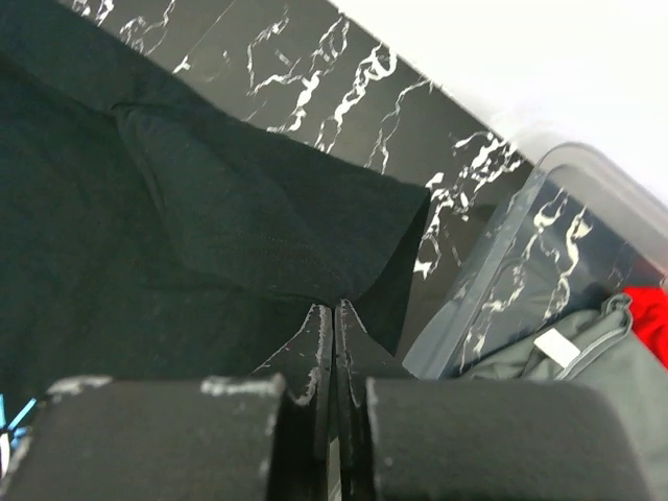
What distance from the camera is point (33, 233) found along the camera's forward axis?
0.942 ft

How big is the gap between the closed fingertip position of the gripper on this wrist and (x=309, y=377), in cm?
7.0

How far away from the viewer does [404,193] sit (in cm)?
36.2

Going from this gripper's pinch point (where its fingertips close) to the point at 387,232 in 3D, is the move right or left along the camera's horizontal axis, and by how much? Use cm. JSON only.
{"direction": "right", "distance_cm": 4.1}

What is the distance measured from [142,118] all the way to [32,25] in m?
0.113

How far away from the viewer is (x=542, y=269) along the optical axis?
1.293 feet

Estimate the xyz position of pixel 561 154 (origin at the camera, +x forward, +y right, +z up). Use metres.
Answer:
(0.308, 0.169, 0.076)

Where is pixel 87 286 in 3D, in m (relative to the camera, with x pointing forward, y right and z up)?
(0.284, -0.176, -0.022)

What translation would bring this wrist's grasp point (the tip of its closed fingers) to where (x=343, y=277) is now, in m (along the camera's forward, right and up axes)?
(0.148, 0.006, 0.003)

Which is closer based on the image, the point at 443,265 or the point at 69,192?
the point at 69,192

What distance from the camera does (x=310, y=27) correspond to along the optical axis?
0.355 meters

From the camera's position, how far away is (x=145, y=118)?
0.934ft

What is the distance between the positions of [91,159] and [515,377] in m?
0.378

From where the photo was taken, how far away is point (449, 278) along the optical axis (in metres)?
0.370

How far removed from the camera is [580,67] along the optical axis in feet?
0.962

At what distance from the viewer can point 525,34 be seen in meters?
0.294

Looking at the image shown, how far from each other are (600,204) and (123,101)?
42.6cm

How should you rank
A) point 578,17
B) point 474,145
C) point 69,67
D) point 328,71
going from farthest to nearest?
point 474,145
point 328,71
point 69,67
point 578,17

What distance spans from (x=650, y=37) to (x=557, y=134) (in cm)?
11.3

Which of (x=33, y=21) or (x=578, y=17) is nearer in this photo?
(x=578, y=17)

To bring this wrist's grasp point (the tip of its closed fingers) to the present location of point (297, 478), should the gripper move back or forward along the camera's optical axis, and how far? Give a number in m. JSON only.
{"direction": "back", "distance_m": 0.091}

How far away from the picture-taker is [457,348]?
0.364 metres

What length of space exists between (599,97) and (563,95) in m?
0.026

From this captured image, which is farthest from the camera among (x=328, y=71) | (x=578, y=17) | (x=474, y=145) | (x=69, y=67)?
(x=474, y=145)

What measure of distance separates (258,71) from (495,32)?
190 mm

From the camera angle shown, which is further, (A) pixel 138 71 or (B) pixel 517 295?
(B) pixel 517 295

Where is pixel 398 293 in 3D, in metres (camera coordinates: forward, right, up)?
(0.347, 0.051, -0.033)
